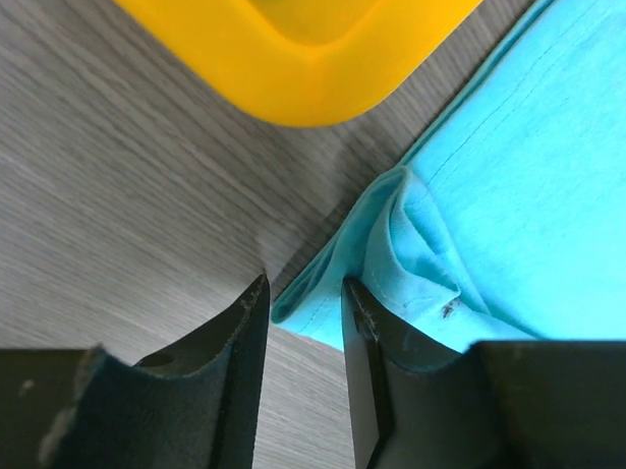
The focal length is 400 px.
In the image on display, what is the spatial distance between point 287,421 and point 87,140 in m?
0.155

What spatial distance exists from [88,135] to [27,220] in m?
0.033

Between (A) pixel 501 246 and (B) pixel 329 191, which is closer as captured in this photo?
(B) pixel 329 191

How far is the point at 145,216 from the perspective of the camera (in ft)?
0.420

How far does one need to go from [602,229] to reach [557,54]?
0.297ft

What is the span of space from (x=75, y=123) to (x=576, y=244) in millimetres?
204

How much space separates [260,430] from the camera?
19.6 cm

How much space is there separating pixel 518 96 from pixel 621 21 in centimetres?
4.0

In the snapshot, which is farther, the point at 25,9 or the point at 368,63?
the point at 25,9

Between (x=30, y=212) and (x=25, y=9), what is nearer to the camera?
(x=25, y=9)

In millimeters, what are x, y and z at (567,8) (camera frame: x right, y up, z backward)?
(81, 72, -126)

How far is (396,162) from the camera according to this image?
13.9cm

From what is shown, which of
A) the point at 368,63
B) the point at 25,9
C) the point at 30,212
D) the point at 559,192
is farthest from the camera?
the point at 559,192

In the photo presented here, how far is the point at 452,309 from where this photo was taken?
0.512ft

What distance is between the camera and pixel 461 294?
0.540 ft

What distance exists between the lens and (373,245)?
0.466 ft

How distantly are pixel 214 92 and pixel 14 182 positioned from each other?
6.3cm

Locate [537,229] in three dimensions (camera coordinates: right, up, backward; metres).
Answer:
(0.098, 0.002, -0.171)

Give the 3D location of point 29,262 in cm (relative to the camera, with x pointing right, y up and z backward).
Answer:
(-9.0, -0.9, -12.7)

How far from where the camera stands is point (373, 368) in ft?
0.245

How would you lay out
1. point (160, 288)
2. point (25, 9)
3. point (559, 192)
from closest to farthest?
1. point (25, 9)
2. point (160, 288)
3. point (559, 192)

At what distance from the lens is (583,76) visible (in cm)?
14.0

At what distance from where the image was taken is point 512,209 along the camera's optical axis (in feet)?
0.532
